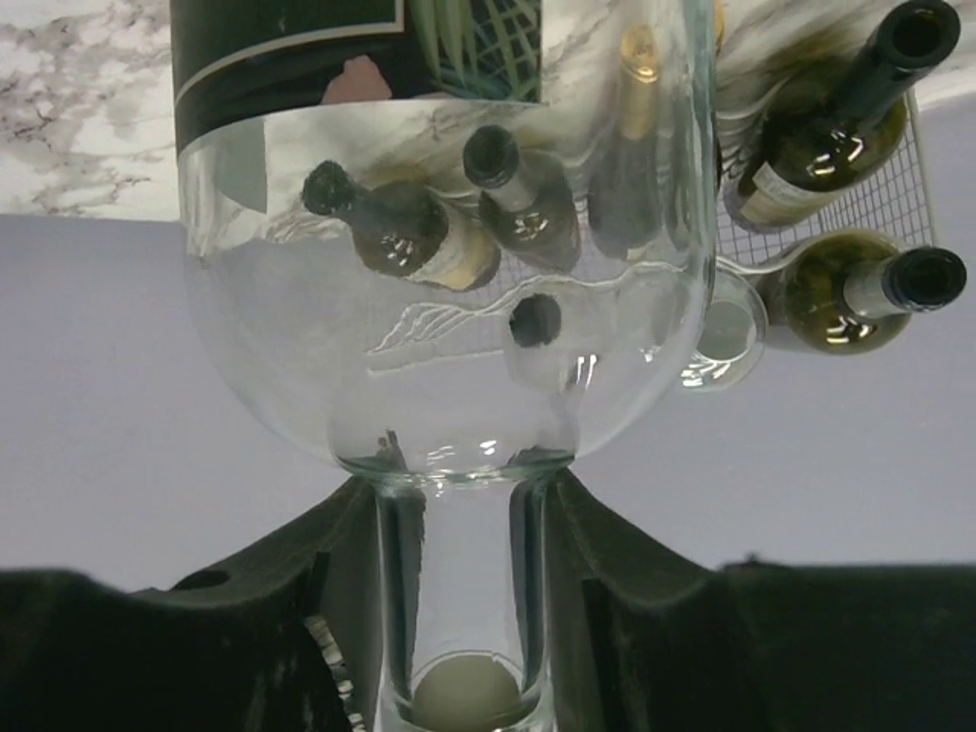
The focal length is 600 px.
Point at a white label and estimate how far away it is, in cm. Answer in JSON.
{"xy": [778, 205], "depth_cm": 40.0}
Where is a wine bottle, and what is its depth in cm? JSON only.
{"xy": [526, 206], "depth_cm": 7.3}
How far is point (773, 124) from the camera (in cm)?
34.2
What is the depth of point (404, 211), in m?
0.071
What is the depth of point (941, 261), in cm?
25.9
